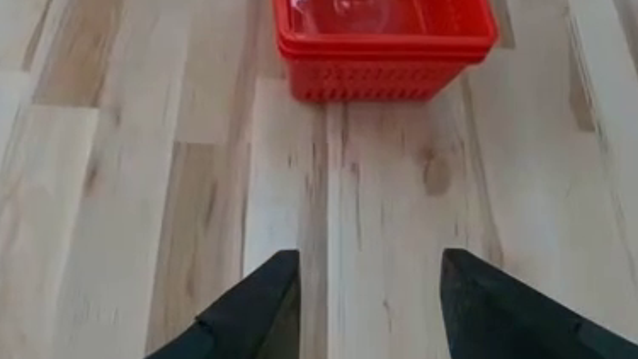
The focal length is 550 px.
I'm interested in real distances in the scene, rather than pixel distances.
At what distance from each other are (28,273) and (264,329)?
0.793 feet

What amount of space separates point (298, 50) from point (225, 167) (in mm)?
78

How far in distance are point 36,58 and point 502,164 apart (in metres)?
0.28

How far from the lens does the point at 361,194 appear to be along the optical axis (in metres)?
0.31

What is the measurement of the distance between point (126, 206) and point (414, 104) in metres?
0.18

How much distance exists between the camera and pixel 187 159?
30.9 cm

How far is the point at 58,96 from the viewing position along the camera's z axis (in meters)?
0.32

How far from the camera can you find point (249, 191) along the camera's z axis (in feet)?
1.00

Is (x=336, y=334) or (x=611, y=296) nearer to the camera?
(x=336, y=334)

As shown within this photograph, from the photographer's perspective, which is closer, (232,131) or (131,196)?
(131,196)

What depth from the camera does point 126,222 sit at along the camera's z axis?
28.8 centimetres

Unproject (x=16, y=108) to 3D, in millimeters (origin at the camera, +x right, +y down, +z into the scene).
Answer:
(-170, -40, 309)

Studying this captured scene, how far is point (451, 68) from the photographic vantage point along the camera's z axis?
303mm

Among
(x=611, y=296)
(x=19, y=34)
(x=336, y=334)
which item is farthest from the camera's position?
(x=19, y=34)

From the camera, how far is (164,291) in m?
0.28

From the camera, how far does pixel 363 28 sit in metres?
0.36

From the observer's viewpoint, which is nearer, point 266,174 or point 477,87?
point 266,174

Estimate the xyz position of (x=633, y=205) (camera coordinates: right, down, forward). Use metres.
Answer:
(0.193, 0.016, 0.332)

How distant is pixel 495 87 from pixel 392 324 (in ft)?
0.57

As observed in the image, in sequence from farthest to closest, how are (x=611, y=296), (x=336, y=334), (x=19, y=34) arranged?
(x=19, y=34) → (x=611, y=296) → (x=336, y=334)

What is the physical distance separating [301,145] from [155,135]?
0.273 feet

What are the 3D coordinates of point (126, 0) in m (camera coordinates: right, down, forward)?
(-0.123, -0.114, 0.354)

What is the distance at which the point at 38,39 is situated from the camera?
0.33 meters
